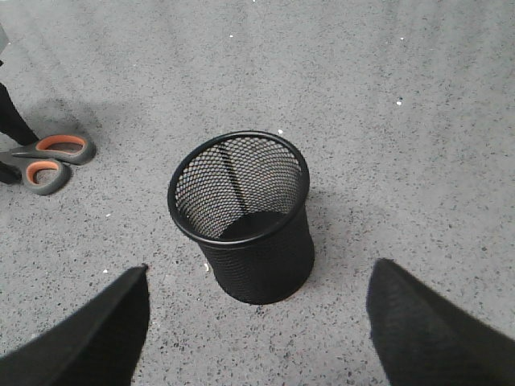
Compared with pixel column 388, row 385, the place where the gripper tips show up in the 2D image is higher.
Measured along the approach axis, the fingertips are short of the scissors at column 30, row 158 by 31 centimetres.
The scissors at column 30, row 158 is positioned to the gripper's left.
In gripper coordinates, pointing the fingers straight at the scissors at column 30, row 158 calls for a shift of 24 centimetres left and 5 centimetres down.
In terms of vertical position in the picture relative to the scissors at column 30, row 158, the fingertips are further down.
